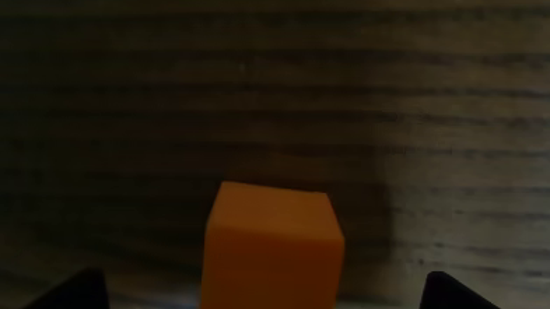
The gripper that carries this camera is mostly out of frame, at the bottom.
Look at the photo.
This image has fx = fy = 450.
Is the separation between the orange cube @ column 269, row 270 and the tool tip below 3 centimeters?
Yep
